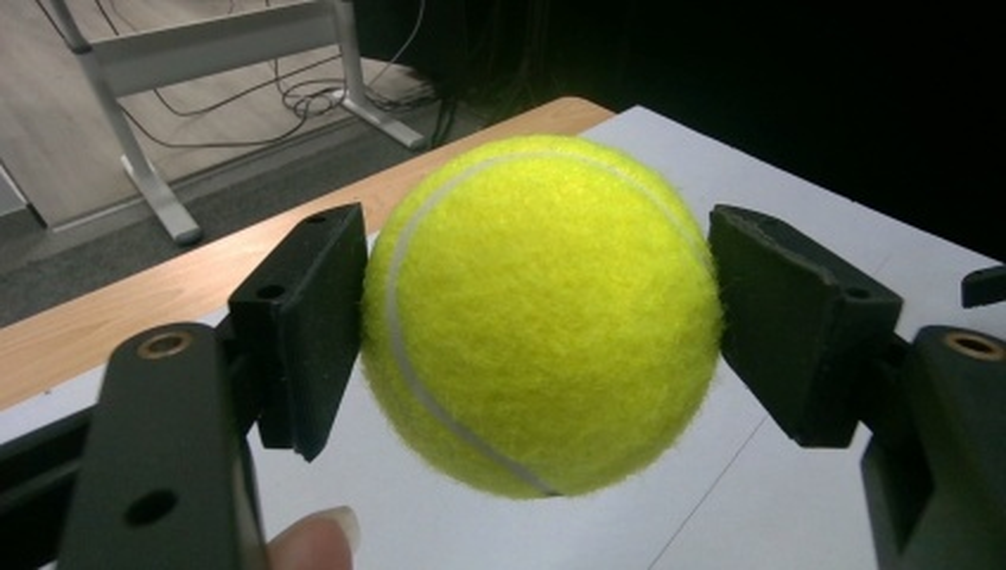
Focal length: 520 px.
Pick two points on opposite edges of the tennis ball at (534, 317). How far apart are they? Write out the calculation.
Physical size ≈ 6.8 cm
Endpoints: (364, 317), (720, 317)
Size in pixels = 720 − 364 = 356 px
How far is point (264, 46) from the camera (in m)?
1.613
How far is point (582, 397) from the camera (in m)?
0.085
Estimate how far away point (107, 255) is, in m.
1.347
